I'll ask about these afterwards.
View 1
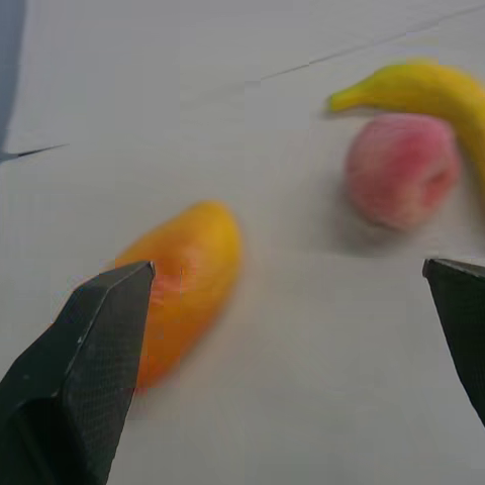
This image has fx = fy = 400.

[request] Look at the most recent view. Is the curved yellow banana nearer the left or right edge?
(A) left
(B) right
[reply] (B)
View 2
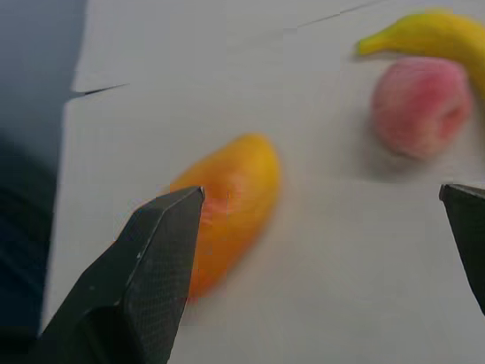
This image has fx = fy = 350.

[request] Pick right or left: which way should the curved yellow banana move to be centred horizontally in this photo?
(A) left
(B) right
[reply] (A)
